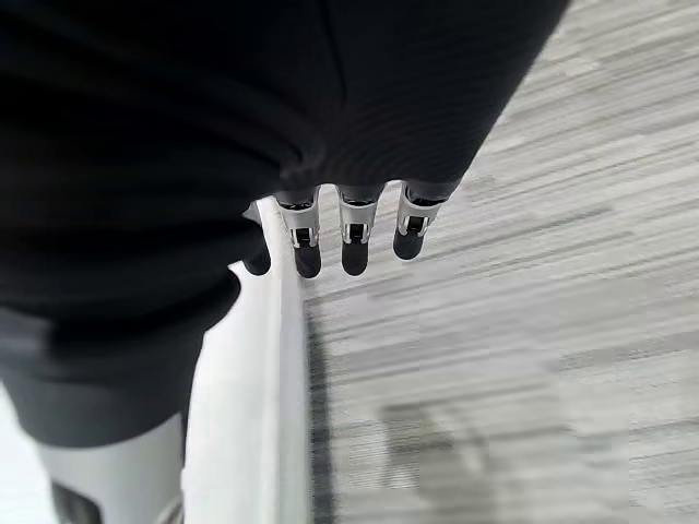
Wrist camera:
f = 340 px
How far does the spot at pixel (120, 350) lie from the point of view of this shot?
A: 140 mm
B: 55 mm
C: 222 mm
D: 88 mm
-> B
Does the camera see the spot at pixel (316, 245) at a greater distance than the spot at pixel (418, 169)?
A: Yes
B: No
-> A
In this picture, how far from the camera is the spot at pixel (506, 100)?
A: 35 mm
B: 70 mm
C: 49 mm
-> B
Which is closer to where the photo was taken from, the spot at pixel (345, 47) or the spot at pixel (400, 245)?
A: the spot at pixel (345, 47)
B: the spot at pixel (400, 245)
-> A
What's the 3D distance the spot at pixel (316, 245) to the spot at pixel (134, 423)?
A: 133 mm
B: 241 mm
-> A
